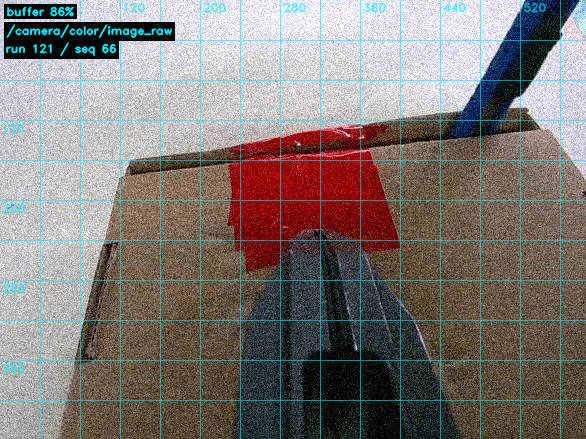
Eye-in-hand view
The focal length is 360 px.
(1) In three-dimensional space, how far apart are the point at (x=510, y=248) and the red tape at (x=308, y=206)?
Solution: Close to 5.9 cm.
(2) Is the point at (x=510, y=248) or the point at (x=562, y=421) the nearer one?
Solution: The point at (x=562, y=421) is closer to the camera.
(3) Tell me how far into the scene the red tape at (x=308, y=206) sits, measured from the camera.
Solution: Estimated at 11.2 cm.
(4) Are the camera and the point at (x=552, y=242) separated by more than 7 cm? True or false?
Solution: true
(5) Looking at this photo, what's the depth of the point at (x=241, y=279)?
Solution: Estimated at 10.0 cm.
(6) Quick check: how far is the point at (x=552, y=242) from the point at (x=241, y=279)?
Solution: That's roughly 8.8 cm.
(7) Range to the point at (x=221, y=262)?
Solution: Its depth is about 10.4 cm.
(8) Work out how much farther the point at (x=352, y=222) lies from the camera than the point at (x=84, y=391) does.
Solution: Depth difference is 2.2 cm.
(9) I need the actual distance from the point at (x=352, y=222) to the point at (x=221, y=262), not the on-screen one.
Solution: Just about 4.0 cm.
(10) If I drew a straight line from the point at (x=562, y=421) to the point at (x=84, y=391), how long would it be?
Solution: It comes to 10.8 cm.
